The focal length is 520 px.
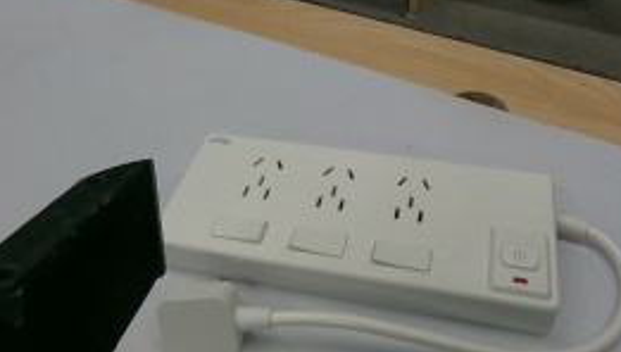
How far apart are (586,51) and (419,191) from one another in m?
1.355

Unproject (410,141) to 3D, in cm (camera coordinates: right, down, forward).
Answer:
(6.9, -2.4, 35.1)

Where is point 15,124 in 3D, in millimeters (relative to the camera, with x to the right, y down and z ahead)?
(-224, -40, 408)

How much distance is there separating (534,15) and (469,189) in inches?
57.76

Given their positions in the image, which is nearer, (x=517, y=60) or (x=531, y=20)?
(x=517, y=60)

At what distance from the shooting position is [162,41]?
0.468m

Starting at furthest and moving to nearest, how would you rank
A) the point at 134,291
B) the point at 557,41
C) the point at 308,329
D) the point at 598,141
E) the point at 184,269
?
the point at 557,41
the point at 598,141
the point at 184,269
the point at 308,329
the point at 134,291

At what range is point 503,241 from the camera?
0.260m

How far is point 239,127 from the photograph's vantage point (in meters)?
0.379

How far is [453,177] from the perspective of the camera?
0.294 m

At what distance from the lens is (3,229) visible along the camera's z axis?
0.338 metres

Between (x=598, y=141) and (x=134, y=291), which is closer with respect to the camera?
(x=134, y=291)

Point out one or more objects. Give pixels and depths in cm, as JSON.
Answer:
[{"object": "white plastic three-socket power strip", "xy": [367, 222], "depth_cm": 28.0}]

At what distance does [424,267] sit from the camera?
0.257 metres

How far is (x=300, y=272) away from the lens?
27.0 cm

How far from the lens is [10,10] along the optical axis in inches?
21.05

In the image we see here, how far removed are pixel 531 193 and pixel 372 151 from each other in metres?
0.110

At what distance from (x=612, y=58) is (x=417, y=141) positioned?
1293 mm
